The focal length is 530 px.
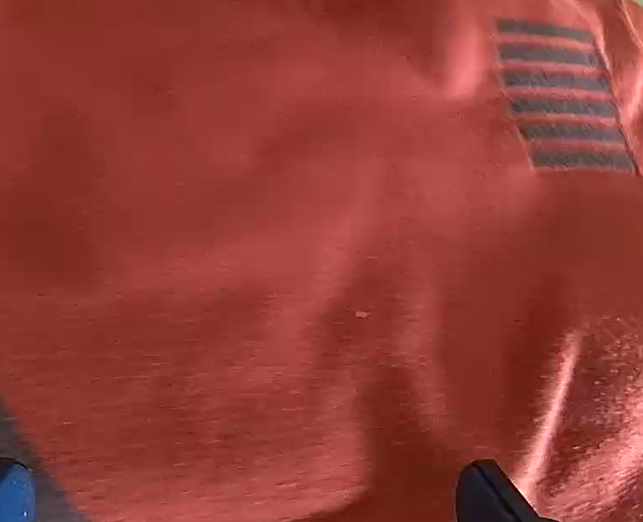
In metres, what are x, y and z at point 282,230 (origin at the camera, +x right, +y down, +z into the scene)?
(-0.013, -0.011, 0.180)

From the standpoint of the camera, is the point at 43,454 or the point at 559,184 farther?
the point at 559,184

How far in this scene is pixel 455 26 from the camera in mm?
233

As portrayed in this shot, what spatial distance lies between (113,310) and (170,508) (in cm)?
6.1

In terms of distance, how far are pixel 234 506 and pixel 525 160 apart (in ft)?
0.633

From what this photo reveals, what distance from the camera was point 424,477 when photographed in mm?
148

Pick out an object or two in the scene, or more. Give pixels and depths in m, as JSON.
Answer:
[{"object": "rust-orange sweater", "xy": [256, 253], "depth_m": 0.172}]

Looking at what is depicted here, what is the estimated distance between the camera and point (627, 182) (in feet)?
0.782

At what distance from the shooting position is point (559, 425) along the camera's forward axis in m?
0.165

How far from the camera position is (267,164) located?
0.190 meters

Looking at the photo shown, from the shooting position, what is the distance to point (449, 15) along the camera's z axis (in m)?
0.231

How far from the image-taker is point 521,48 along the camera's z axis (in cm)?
24.5

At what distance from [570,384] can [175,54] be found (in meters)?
0.195

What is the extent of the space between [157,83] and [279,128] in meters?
0.050

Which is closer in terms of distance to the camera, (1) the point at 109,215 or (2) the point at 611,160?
(1) the point at 109,215

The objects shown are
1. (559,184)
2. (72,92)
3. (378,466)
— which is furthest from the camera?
(559,184)

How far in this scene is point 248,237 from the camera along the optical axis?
17.4 centimetres

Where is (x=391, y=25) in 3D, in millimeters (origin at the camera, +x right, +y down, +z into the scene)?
(35, -109, 227)
